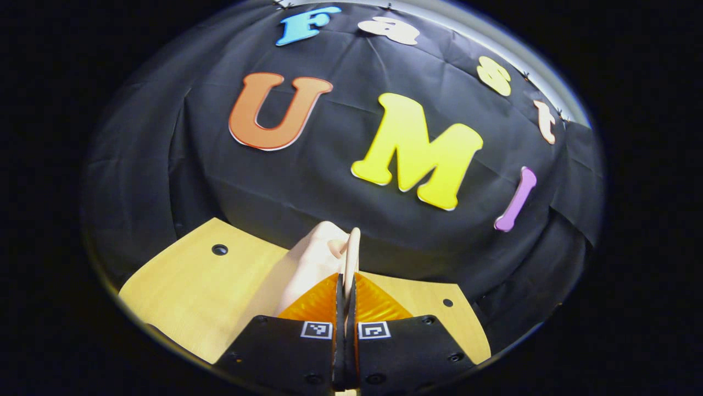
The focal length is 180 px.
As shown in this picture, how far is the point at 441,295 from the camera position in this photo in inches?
19.87

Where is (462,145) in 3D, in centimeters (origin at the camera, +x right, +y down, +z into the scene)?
(32.0, -17.7, 40.1)

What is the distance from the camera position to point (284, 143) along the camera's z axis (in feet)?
1.385

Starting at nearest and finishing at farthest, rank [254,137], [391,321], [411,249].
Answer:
[391,321] → [254,137] → [411,249]

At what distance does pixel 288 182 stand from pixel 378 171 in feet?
0.808

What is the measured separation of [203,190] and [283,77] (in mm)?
510

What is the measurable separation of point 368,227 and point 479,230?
407 millimetres

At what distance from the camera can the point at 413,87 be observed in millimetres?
359

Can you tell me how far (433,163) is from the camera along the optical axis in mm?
424

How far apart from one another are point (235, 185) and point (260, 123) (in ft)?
0.742

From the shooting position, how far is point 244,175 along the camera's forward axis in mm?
447

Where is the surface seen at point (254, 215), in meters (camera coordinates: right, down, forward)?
(-0.306, 0.055, 0.489)

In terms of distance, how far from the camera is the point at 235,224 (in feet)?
1.660

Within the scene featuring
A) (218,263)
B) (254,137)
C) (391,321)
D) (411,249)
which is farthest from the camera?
(411,249)

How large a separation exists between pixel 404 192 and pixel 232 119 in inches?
22.67

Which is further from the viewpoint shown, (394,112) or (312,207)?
(312,207)

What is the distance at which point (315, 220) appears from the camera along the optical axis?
1.604 feet

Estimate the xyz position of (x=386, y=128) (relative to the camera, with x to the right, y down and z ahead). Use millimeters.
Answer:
(91, -205, 403)

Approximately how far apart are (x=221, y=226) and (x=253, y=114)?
1.430ft

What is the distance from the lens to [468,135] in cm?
39.0

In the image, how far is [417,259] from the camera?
530mm

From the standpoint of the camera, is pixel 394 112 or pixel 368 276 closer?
pixel 394 112
